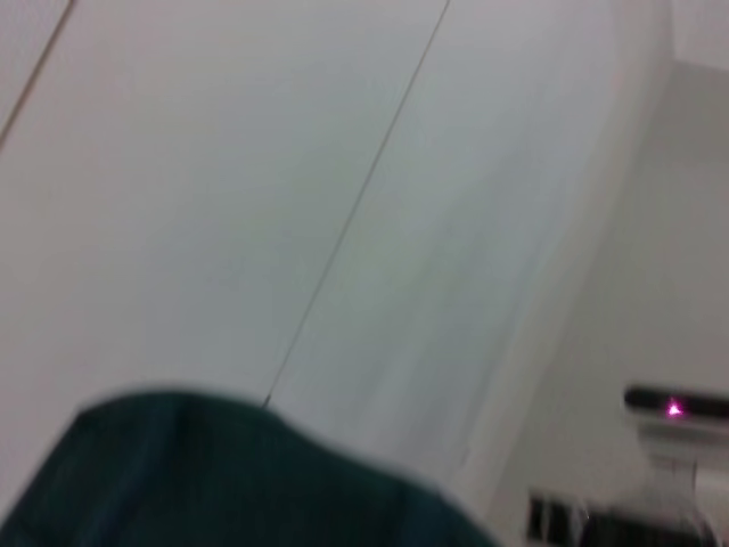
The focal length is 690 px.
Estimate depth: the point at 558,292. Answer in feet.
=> 4.9 feet
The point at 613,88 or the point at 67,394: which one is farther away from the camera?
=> the point at 613,88
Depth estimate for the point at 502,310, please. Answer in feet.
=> 4.0 feet
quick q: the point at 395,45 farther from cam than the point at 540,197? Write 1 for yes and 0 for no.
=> 0
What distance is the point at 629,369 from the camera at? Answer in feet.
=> 5.2 feet
